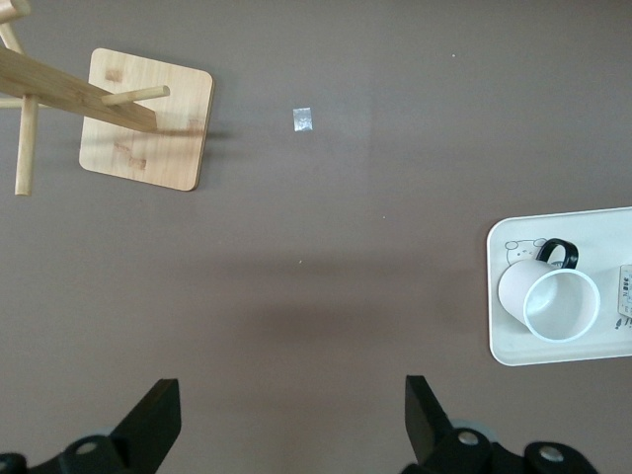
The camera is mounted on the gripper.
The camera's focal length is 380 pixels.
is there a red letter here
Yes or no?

No.

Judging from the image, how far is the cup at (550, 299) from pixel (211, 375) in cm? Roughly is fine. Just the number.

51

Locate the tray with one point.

(496, 296)

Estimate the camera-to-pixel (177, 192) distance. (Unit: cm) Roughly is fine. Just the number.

53

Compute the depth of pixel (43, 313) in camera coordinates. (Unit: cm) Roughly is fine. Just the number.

55

